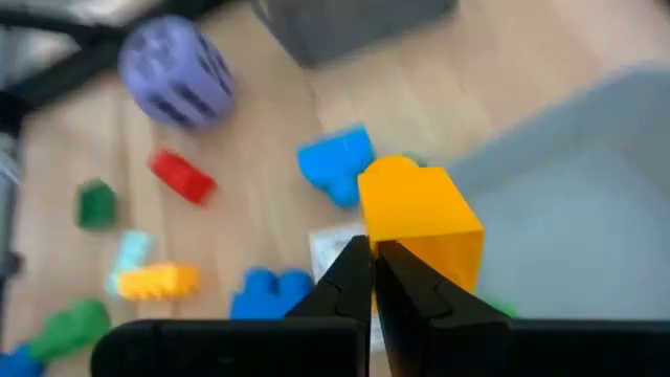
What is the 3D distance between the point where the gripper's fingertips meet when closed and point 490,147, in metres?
0.15

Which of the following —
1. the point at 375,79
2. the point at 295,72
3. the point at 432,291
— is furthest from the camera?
the point at 295,72

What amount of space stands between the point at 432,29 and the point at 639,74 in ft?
0.61

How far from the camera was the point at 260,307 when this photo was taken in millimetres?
260

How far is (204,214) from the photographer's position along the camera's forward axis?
0.34 meters

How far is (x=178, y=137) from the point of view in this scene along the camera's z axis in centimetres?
39.0

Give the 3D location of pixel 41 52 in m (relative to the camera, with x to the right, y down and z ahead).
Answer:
(-0.469, -0.218, 0.532)

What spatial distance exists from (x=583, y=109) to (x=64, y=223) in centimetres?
53.1

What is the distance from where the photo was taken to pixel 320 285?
7.1cm

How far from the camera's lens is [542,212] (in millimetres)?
247

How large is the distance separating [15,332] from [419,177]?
1.577ft

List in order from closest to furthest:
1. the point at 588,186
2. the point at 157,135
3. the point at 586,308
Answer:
the point at 586,308 → the point at 588,186 → the point at 157,135

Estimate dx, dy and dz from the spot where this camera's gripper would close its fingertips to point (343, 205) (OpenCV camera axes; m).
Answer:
(-0.004, -0.006, 0.172)

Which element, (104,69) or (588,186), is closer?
(588,186)

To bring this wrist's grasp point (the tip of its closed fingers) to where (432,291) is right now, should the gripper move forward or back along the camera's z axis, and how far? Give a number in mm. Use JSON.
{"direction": "back", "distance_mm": 42}

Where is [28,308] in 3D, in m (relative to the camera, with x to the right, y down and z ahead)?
(-0.345, 0.132, 0.376)

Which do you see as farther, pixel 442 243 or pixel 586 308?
pixel 586 308

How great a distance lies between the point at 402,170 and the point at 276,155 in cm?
22.2

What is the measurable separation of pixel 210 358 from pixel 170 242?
0.35 metres

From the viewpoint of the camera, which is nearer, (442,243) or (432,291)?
(432,291)

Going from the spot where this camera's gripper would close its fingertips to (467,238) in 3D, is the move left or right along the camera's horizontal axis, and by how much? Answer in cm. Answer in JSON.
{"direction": "right", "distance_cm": 2.8}

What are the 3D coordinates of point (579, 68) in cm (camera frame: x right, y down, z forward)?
(20.1, -10.1, 27.6)

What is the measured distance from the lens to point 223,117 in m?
0.38

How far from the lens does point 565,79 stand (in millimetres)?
277

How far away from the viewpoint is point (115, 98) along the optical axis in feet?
1.48

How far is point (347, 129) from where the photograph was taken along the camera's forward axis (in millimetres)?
325

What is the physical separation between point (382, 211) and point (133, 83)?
1.033 feet
